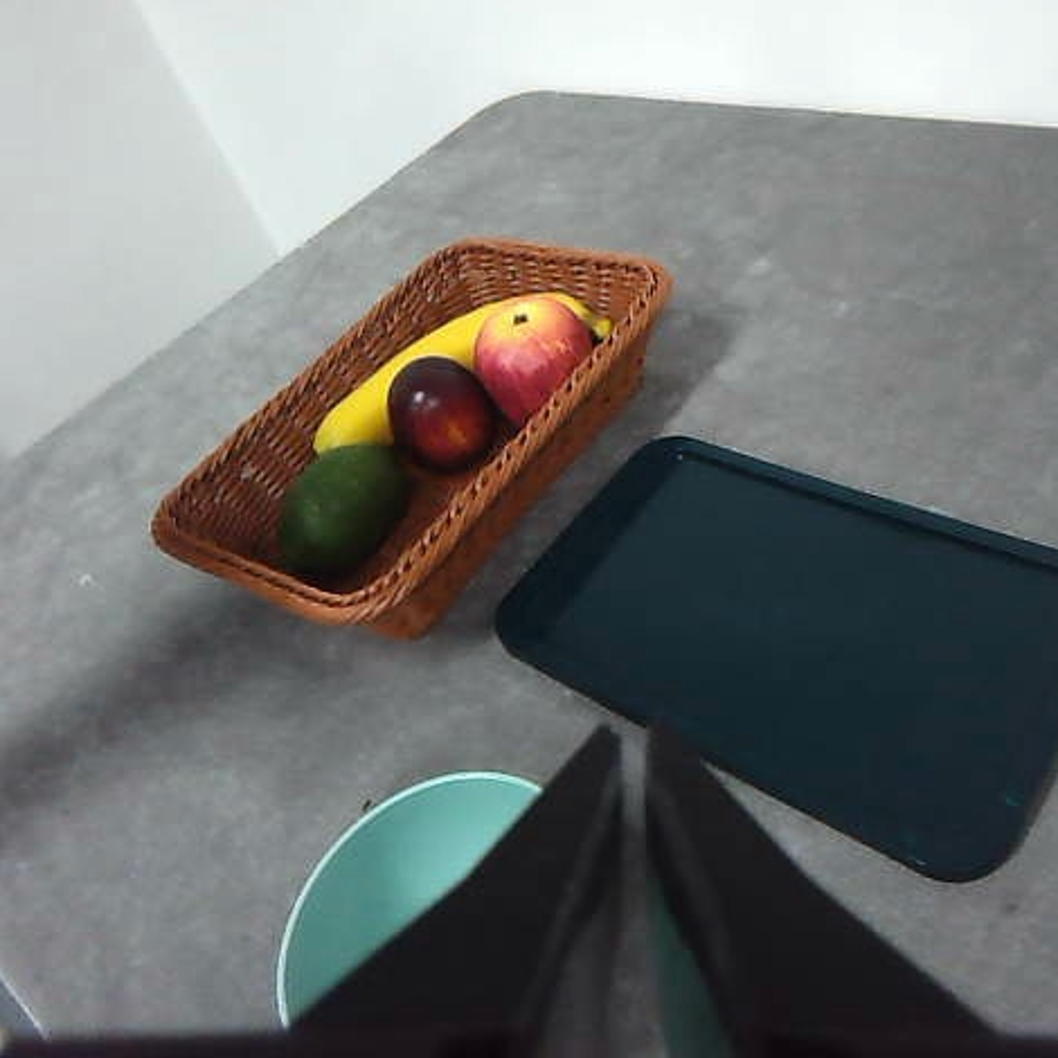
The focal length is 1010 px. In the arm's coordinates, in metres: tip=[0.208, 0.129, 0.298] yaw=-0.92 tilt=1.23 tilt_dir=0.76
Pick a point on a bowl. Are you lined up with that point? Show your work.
Bowl: at (397, 890)
Spot straight below the gripper: below the image
Gap right in the image ≈ -0.168 m
Gap up in the image ≈ 0.131 m
Image right, in the arm's axes = (cos(yaw), sin(yaw)) = (cos(-0.92), sin(-0.92)) = (0.606, -0.796)
Image up, in the arm's axes = (-sin(yaw), cos(yaw)) = (0.796, 0.606)
Move = gap right × image right + gap up × image up = -0.168 × (0.606, -0.796) + 0.131 × (0.796, 0.606) = (0.002, 0.213) m
Goal = tip + move = (0.208, 0.129) + (0.002, 0.213) = (0.210, 0.342) m
Distance to move = √(0.002² + 0.213²) = 0.213 m
Lined up (within 0.02 m)? 0.213 ≥ 0.02, so no
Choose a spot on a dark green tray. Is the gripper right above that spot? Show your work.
Dark green tray: at (825, 640)
Spot straight below the gripper: below the image
Gap right in the image ≈ 0.015 m
Gap up in the image ≈ 0.235 m
Image right, in the arm's axes = (cos(yaw), sin(yaw)) = (cos(-0.92), sin(-0.92)) = (0.606, -0.796)
Image up, in the arm's axes = (-sin(yaw), cos(yaw)) = (0.796, 0.606)
Move = gap right × image right + gap up × image up = 0.015 × (0.606, -0.796) + 0.235 × (0.796, 0.606) = (0.196, 0.130) m
Goal = tip + move = (0.208, 0.129) + (0.196, 0.130) = (0.404, 0.259) m
Distance to move = √(0.196² + 0.130²) = 0.235 m
Lined up (within 0.02 m)? 0.235 ≥ 0.02, so no
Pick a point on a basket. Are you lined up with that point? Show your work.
Basket: at (480, 514)
Spot straight below the gripper: below the image
Gap right in the image ≈ -0.138 m
Gap up in the image ≈ 0.305 m
Image right, in the arm's axes = (cos(yaw), sin(yaw)) = (cos(-0.92), sin(-0.92)) = (0.606, -0.796)
Image up, in the arm's axes = (-sin(yaw), cos(yaw)) = (0.796, 0.606)
Move = gap right × image right + gap up × image up = -0.138 × (0.606, -0.796) + 0.305 × (0.796, 0.606) = (0.159, 0.295) m
Goal = tip + move = (0.208, 0.129) + (0.159, 0.295) = (0.367, 0.424) m
Distance to move = √(0.159² + 0.295²) = 0.335 m
Lined up (within 0.02 m)? 0.335 ≥ 0.02, so no
